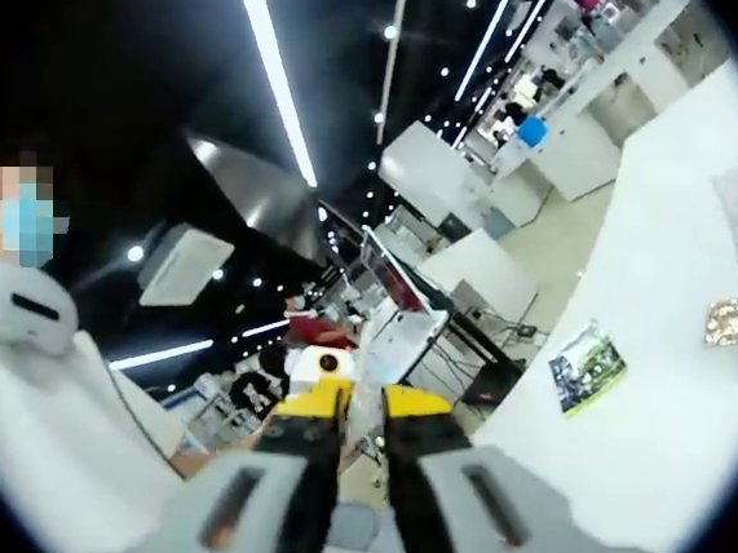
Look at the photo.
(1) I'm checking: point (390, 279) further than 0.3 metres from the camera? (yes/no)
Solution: Yes
